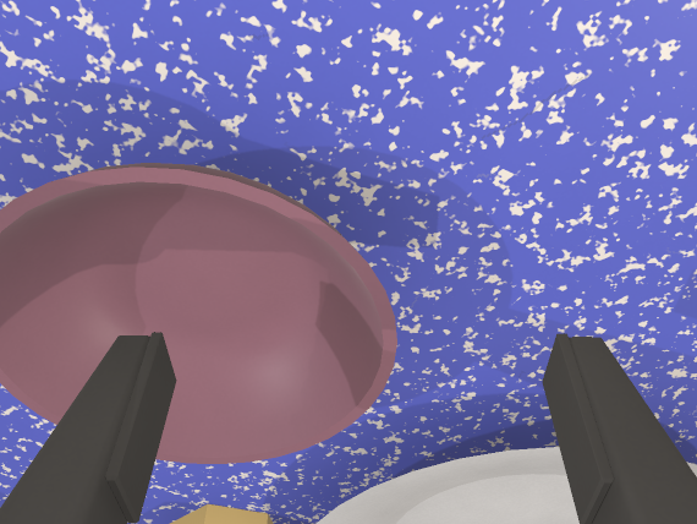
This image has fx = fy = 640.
**Tell me how far it is between the surface at (517, 458) and the bowl near (191, 278).**
10.5cm

**depth of the surface at (594, 289) relative to the surface at (151, 56), how much more**
4.0cm

**Where along the depth axis is the bowl near (191, 278), counting from the camera?**
15.4cm

**ok so the surface at (262, 360) and the surface at (7, 491), which one is further away from the camera in this shot**
The surface at (7, 491)

**Roughly how far is the surface at (237, 200) from the surface at (7, 491) in the actual scene?**
15.9cm

**Which object, the surface at (237, 200) or the surface at (484, 326), has more distance to the camera?**
The surface at (484, 326)

**Under 26cm from the camera, the surface at (517, 458)? Write 1 for yes and 0 for no.**
1

